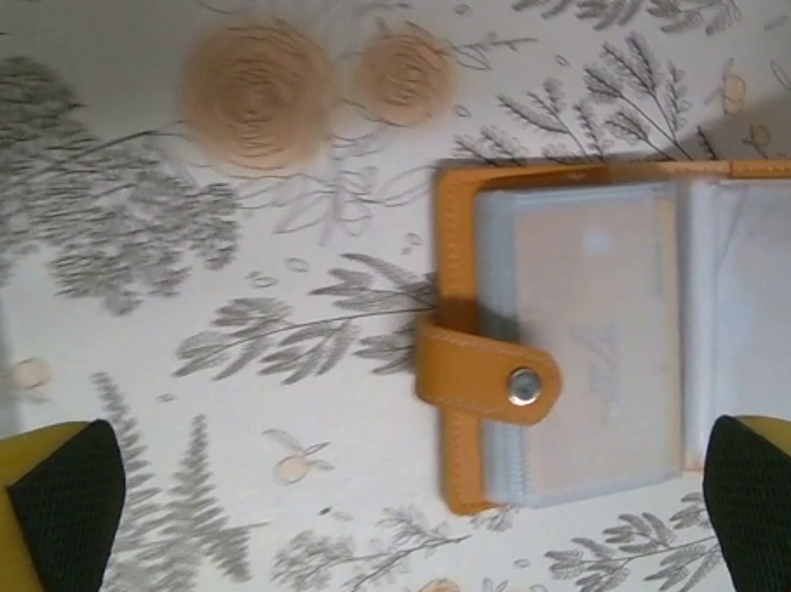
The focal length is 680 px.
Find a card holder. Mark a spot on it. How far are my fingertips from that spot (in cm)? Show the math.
Where the fingertips would meet: pixel (412, 451), depth ≈ 9.4 cm
Card holder: pixel (774, 263), depth ≈ 21.6 cm
Forward = object depth − fingertip depth = 21.6 − 9.4 = 12.2 cm
Right of the fingertips ≈ 11.8 cm
Down from the fingertips ≈ -1.5 cm
Straight-line distance = √(forward² + right² + down²) = √(12.2² + 11.8² + (-1.5)²) = 17.0 cm
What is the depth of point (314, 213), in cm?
19.0
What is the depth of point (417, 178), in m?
0.20
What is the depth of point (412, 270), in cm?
20.0
